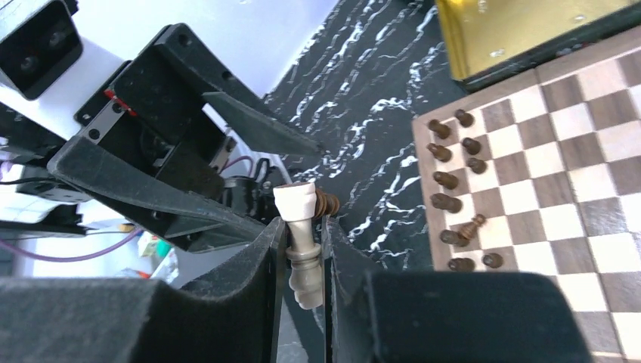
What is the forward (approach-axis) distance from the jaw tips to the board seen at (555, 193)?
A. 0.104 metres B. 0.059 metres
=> A
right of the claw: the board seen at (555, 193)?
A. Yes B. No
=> A
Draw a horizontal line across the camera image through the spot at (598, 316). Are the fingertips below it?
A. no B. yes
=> A
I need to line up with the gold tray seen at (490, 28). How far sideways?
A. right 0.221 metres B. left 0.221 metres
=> A
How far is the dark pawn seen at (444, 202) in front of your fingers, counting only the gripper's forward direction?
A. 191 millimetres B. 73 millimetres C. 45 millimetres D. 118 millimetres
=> D
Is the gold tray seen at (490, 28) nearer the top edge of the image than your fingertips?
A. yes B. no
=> A
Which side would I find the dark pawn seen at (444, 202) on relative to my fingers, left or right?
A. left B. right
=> B
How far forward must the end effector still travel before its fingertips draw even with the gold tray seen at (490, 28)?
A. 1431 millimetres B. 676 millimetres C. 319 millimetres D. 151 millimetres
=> C
